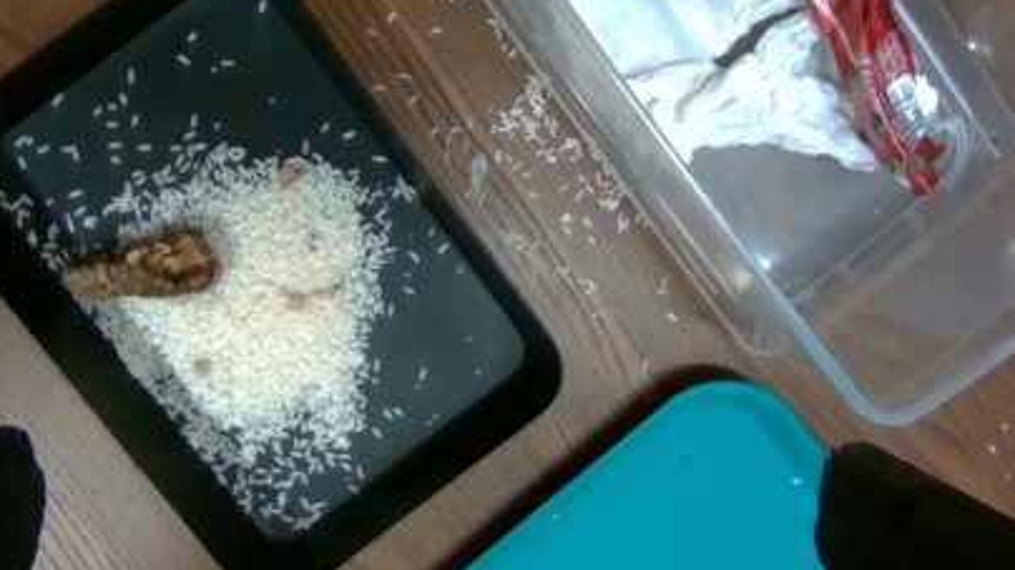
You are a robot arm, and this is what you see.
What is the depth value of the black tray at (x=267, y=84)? around 39.9 centimetres
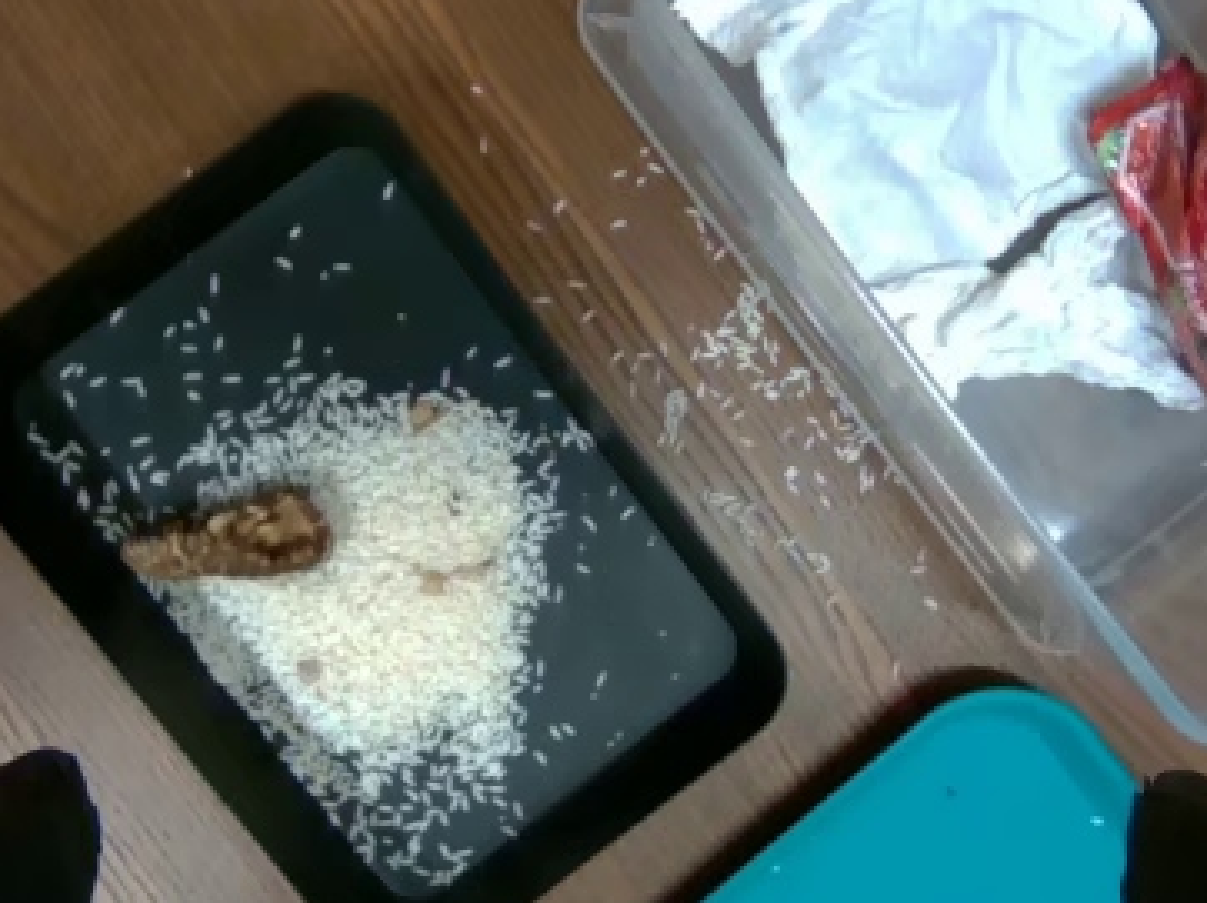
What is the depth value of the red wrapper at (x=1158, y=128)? around 38.1 centimetres
